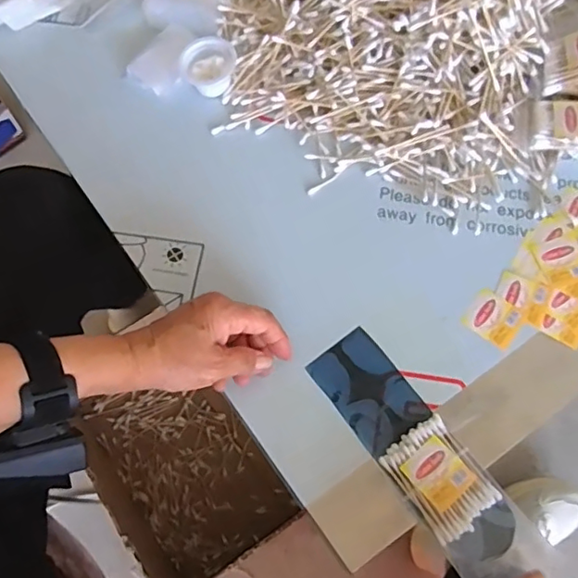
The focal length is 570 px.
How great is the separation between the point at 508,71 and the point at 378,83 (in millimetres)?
112

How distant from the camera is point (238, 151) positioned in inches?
21.38

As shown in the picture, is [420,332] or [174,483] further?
[174,483]

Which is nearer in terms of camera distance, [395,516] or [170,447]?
[395,516]

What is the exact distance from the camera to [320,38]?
1.777 feet

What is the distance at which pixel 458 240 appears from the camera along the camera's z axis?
50.8 centimetres

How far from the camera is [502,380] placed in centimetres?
46.1

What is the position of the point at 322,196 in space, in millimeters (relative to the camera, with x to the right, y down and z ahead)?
(30, -82, 522)

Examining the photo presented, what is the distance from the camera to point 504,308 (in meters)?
0.483

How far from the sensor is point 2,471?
36.0 cm

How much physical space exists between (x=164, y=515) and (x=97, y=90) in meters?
0.581

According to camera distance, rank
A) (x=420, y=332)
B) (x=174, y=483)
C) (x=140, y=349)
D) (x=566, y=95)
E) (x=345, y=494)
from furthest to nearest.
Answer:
(x=174, y=483)
(x=566, y=95)
(x=420, y=332)
(x=345, y=494)
(x=140, y=349)

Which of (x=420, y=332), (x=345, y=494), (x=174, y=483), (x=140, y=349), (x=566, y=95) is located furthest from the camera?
(x=174, y=483)

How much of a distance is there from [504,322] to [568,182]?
0.497 feet

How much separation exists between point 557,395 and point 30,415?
39.2 centimetres

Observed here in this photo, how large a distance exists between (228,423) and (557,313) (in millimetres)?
541

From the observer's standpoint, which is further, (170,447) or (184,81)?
(170,447)

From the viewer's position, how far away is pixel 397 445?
43.5 centimetres

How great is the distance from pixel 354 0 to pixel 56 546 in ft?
1.744

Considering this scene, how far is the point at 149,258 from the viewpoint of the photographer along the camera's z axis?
49.9cm

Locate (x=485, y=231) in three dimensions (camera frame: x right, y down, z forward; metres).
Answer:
(0.171, -0.050, 0.508)

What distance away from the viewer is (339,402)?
1.487 feet

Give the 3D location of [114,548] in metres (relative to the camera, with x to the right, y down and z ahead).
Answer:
(-0.260, 0.387, 0.818)
